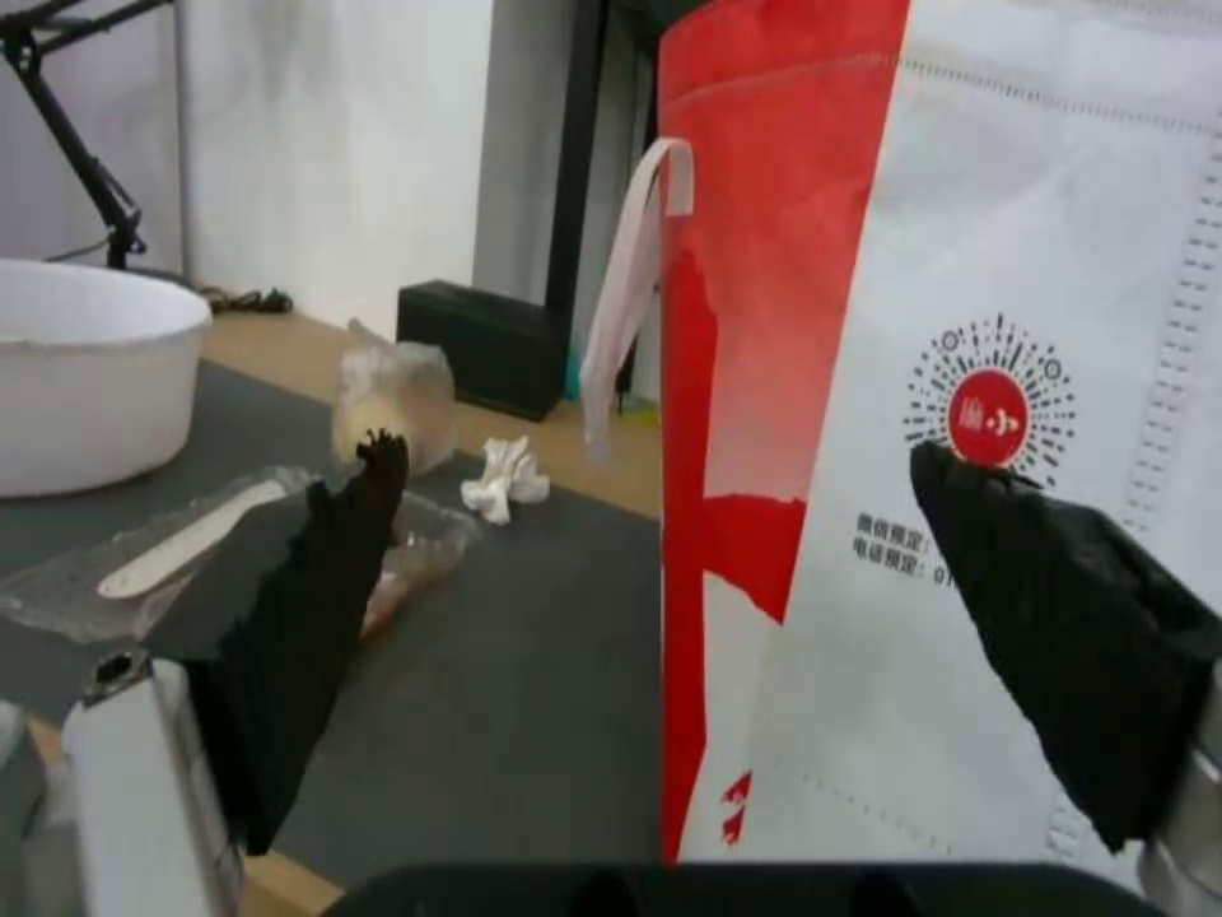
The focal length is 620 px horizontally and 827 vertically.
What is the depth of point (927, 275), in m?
0.176
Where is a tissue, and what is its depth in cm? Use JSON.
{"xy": [504, 479], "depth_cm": 54.4}
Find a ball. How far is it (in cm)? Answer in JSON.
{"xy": [393, 395], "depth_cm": 53.8}
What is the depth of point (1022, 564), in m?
0.092
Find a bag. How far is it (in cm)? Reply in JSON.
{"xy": [969, 422], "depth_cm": 17.5}
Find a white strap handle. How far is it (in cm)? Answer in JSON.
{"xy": [630, 273], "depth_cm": 25.6}
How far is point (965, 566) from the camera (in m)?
0.105
